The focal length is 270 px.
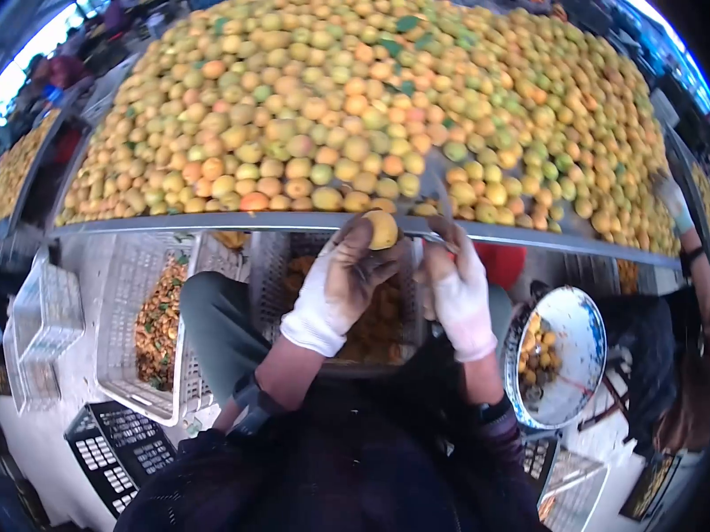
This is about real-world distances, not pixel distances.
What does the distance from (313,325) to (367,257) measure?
0.110 metres

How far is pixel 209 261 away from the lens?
649 millimetres

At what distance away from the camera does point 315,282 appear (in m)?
0.264

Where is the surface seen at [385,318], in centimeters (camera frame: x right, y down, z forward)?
(7.9, 13.3, 67.9)

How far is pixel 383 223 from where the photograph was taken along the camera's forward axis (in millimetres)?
272

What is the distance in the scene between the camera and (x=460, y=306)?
0.779 ft

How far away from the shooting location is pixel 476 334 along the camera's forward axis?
24.0cm

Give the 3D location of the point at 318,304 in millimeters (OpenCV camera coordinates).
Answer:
(-35, 37, 257)

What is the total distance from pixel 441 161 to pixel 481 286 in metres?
0.362

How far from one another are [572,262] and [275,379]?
1.053 meters

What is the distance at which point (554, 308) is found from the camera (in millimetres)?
589

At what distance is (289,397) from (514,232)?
0.412 m

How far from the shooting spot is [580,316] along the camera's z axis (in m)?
0.501

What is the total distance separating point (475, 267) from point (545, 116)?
20.14 inches

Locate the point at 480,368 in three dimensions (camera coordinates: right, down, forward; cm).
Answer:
(13.2, 10.5, 24.8)

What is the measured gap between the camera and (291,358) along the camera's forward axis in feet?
0.855

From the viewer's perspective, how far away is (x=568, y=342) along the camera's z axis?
55.8 centimetres

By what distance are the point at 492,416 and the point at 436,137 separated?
0.468 m
